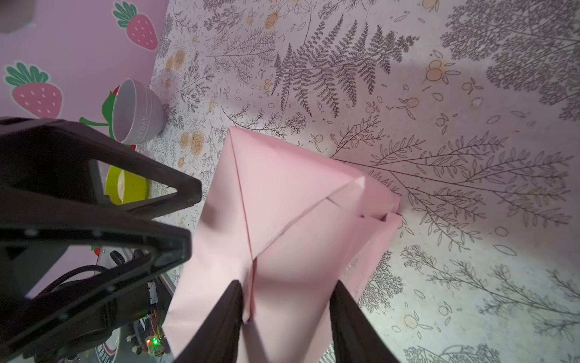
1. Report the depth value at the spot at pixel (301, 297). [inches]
3.1 in
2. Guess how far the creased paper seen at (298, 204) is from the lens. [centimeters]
7.9 cm
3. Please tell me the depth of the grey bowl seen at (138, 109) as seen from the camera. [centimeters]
34.4 cm
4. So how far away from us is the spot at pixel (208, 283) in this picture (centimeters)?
10.7 cm
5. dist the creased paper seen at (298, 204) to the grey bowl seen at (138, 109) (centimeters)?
39.5 cm
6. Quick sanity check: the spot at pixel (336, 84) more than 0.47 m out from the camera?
Nope
